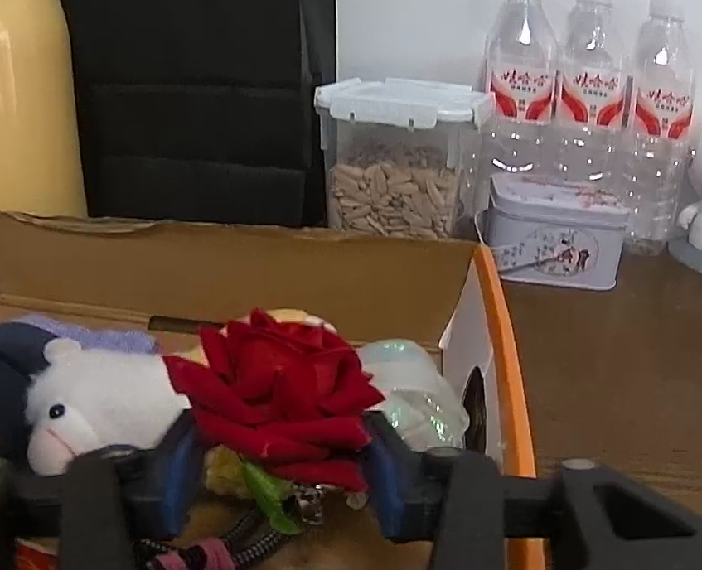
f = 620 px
For the spot at 103,337 versus the spot at 263,559, the deeper object is the spot at 103,337.
Along the depth axis, the spot at 495,311 lies beyond the spot at 559,501 by 17.7 cm.
The spot at 286,258 has a depth from the camera of 34.2 cm.
The direct distance between the spot at 495,311 and the spot at 263,559 works out to 13.9 cm.
From the look of it, the spot at 379,438 is 11.4 cm from the camera.
The camera sees the spot at 355,441 at a depth of 11.8 cm.
Going straight from the spot at 355,441 to the spot at 379,438 covers 0.6 cm.
